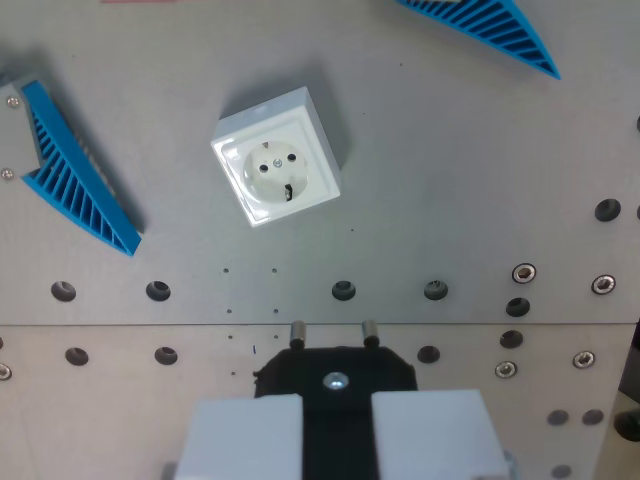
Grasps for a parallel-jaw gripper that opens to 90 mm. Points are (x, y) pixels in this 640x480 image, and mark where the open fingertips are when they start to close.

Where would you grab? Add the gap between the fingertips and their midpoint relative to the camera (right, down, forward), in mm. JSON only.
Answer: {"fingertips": [[219, 176], [339, 130]], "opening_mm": 83, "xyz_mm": [-29, -58, 387]}

